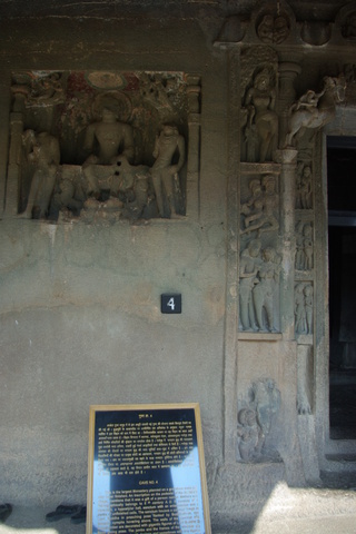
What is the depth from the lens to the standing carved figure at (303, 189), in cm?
358.1
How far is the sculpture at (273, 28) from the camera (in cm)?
356.2
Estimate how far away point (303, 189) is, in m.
3.541
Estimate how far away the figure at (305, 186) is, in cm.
358.1
